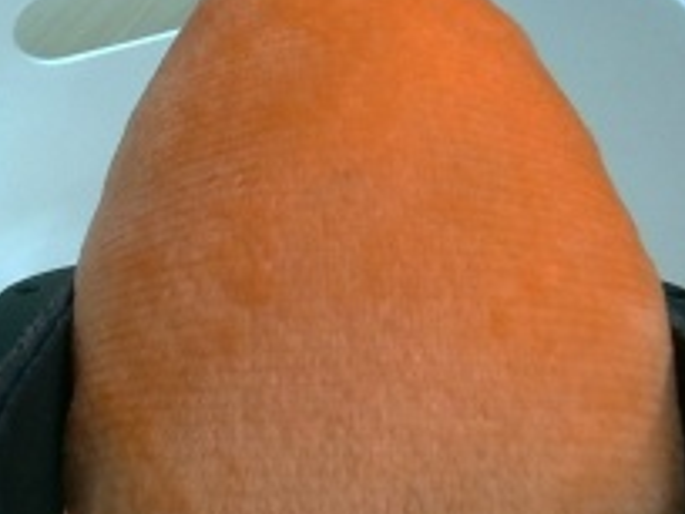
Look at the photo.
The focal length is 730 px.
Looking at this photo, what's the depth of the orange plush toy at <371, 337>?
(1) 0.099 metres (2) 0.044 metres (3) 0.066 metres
3
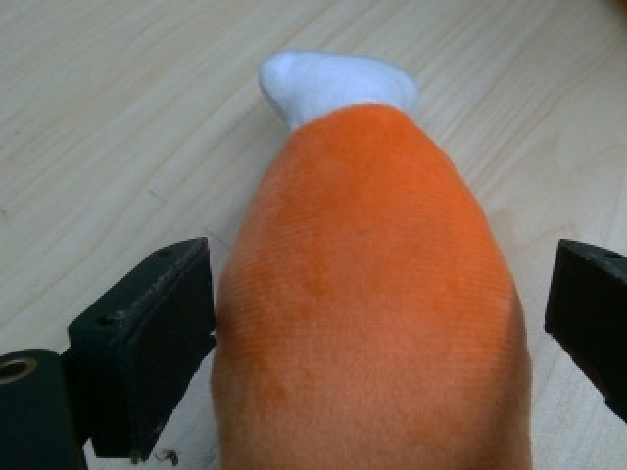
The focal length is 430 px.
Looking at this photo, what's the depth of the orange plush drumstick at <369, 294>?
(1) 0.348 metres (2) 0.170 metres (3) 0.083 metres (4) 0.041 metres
3
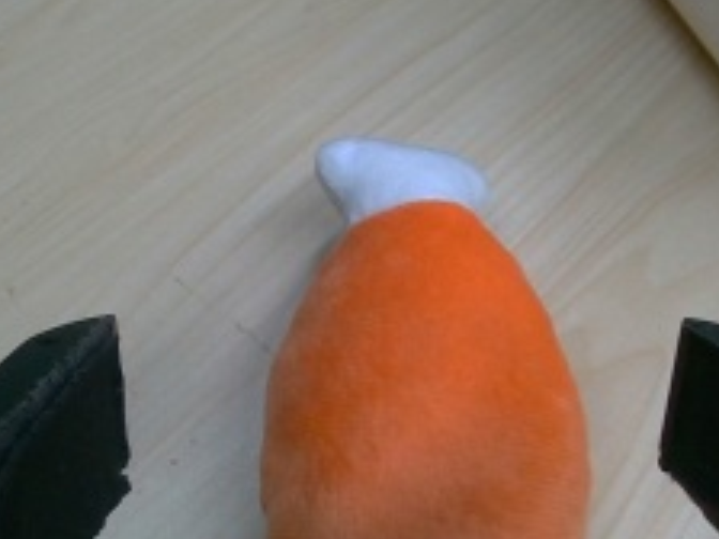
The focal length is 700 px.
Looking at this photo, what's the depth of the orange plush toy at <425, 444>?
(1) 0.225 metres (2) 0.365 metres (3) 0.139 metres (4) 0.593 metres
3
